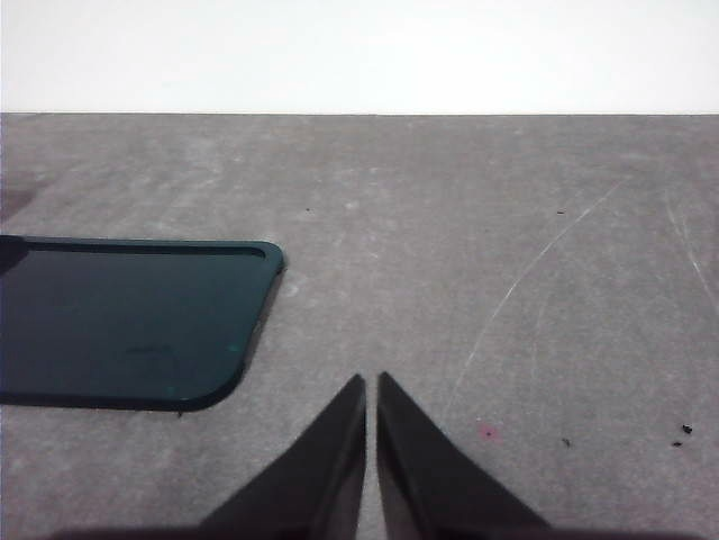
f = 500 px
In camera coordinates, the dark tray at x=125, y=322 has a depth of 32.5 centimetres.
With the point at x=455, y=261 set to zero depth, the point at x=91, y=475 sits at -14.9 centimetres.
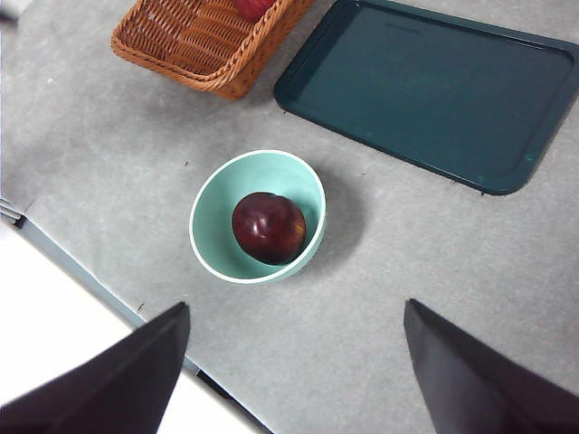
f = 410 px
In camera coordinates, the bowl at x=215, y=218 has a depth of 36.7 centimetres.
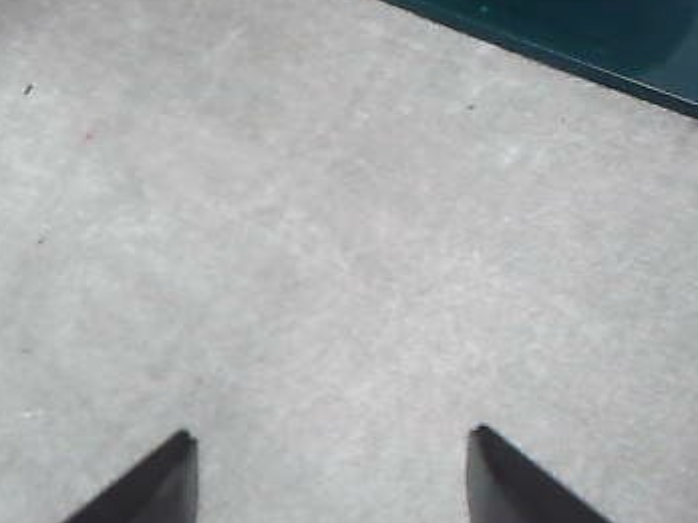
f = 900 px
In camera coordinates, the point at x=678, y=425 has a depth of 28.4 centimetres.
